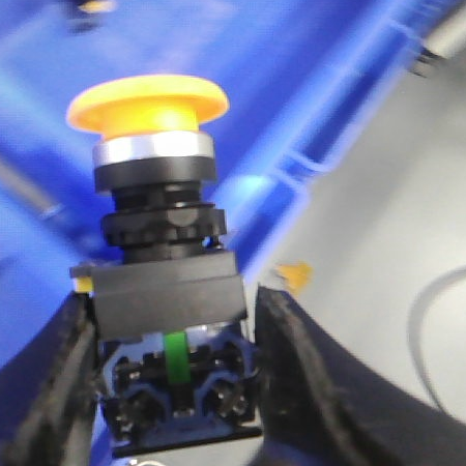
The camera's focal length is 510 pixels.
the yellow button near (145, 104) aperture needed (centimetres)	1.3
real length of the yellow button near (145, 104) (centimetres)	3.8
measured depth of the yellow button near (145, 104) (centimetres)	11.3
